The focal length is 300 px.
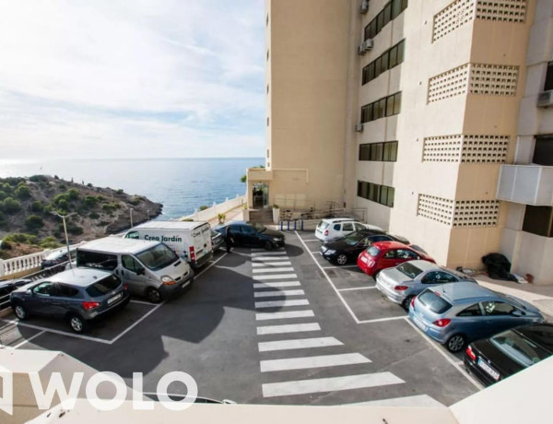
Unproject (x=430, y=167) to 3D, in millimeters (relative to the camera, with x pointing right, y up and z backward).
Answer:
(8236, 2385, -16031)

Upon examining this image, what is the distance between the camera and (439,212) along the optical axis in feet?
50.9

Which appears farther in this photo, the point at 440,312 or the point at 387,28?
the point at 387,28

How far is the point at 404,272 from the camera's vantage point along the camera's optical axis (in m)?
11.6

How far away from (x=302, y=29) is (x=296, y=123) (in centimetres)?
785

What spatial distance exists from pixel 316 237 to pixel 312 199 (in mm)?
8423

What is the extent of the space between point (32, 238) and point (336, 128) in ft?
130

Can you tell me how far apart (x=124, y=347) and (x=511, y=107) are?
60.5ft

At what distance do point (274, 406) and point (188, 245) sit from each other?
12981 mm

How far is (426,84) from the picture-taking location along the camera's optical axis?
16.2m

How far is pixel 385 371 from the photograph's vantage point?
313 inches

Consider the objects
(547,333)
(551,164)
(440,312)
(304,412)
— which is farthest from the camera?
(551,164)

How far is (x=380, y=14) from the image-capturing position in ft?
72.7

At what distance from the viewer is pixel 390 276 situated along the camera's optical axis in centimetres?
1159

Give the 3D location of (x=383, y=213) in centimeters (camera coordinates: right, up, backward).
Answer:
(763, -10, -2136)

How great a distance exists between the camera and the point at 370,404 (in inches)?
264

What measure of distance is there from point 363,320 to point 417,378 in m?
2.87

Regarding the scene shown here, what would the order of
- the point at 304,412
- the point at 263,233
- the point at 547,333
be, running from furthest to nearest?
the point at 263,233, the point at 547,333, the point at 304,412

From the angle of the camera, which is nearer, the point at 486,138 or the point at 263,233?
the point at 486,138

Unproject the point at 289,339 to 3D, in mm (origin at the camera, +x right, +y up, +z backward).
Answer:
(415, -3959, -9320)

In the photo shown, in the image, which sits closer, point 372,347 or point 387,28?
point 372,347

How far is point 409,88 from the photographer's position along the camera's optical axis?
1789 cm

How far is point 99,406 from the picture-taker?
5.16 feet
